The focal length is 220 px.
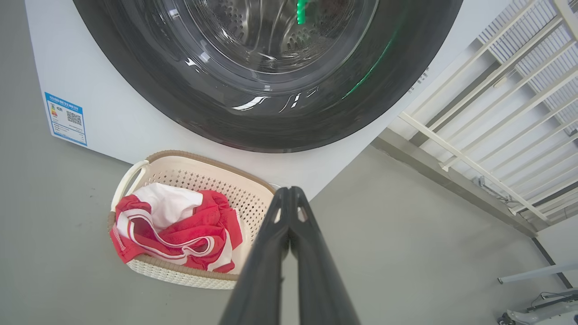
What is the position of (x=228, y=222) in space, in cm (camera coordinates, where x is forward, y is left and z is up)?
(50.6, 14.1, -15.1)

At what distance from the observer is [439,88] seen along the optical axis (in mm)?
1386

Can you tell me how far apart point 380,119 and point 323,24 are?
0.674 ft

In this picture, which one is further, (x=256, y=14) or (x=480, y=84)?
(x=480, y=84)

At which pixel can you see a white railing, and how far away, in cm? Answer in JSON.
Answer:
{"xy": [487, 113], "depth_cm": 143.8}

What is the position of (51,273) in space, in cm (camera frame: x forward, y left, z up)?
(34.5, 40.5, -19.8)

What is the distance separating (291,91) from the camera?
396 millimetres

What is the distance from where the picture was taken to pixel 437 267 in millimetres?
894

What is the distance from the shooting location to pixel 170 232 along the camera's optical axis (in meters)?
0.405

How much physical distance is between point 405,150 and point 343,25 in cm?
140.0

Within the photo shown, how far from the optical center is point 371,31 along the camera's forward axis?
1.016ft

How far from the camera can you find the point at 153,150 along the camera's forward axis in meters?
0.492

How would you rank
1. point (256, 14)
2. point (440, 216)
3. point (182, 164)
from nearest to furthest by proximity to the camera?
point (256, 14)
point (182, 164)
point (440, 216)

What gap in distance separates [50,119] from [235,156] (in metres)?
0.393

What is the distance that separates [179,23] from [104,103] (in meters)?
0.220

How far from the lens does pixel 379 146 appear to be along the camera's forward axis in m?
1.432

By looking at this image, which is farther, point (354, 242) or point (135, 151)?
point (354, 242)

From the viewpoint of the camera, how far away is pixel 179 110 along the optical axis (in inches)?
15.18
